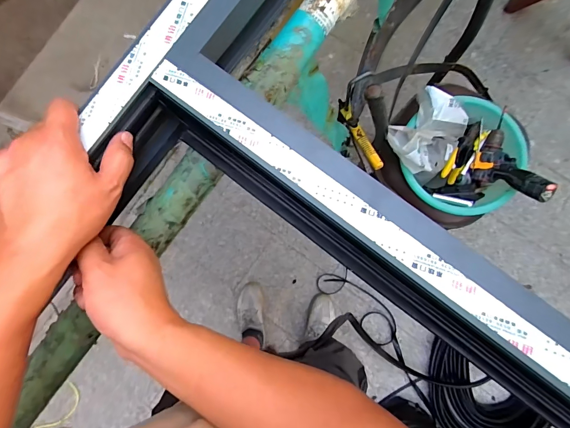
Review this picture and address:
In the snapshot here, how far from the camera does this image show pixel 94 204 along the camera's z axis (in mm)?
308

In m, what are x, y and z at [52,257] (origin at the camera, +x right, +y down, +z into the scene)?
(-0.194, 0.036, 0.288)

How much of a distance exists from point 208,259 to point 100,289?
3.834 ft

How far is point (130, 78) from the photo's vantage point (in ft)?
1.104

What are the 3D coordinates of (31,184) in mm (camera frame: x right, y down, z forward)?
(-211, -24, 287)

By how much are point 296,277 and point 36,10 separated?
169.4 centimetres

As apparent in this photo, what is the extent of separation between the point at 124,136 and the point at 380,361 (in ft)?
4.355

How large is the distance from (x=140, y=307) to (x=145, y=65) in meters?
0.230

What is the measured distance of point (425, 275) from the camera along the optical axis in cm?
29.2

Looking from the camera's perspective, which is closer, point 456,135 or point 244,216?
point 456,135

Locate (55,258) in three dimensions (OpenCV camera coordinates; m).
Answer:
(-0.192, 0.037, 0.289)

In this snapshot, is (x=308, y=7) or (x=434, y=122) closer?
(x=308, y=7)

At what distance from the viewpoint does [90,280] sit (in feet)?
1.012

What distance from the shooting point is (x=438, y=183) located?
958 millimetres

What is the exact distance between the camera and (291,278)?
143.8 centimetres

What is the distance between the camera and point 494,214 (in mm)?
1467

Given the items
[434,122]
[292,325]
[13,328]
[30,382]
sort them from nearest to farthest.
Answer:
[13,328] → [30,382] → [434,122] → [292,325]

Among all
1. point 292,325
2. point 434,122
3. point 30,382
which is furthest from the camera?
point 292,325

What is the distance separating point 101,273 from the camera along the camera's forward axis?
30.8 cm

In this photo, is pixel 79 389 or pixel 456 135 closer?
pixel 456 135

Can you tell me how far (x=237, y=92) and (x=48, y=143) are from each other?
170mm

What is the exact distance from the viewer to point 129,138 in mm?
350

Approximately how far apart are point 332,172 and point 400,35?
5.206ft
